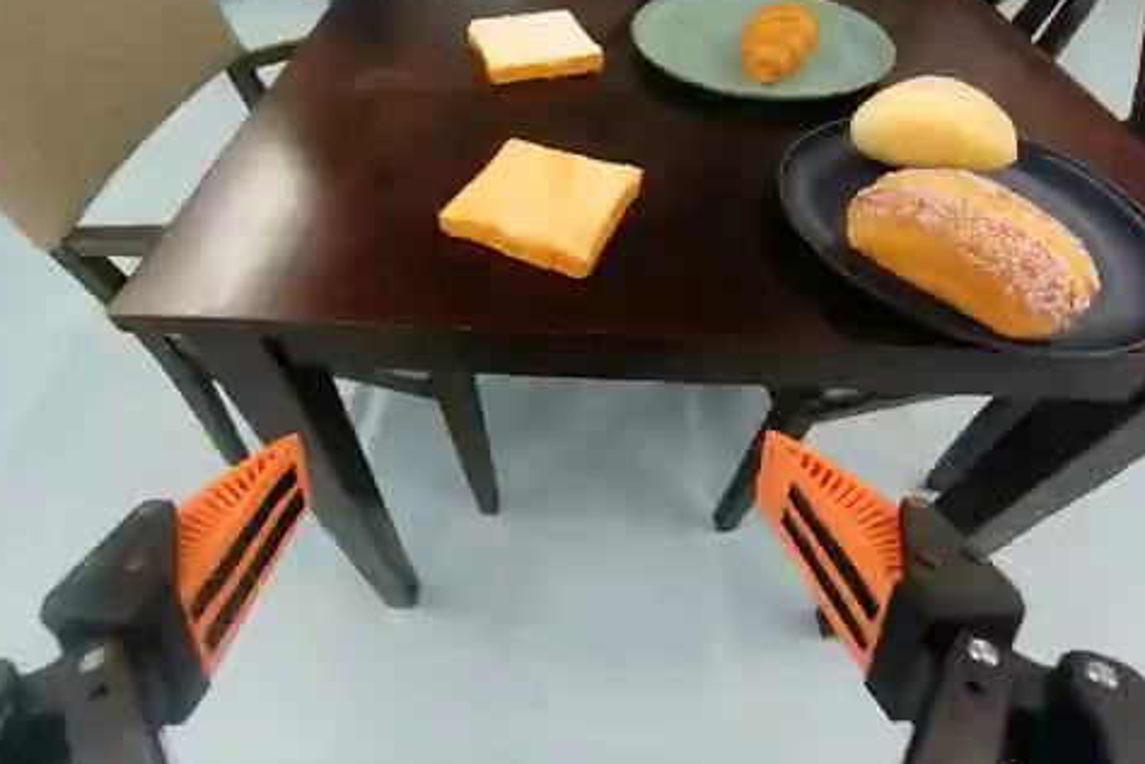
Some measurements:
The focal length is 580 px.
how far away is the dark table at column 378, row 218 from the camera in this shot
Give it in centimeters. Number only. 41.9
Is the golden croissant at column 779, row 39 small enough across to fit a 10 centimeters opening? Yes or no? yes
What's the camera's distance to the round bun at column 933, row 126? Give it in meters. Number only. 0.413
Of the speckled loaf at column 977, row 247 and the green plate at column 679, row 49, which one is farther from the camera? green plate
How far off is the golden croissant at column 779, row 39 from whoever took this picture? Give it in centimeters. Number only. 53.1
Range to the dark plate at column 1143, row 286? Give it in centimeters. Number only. 36.1
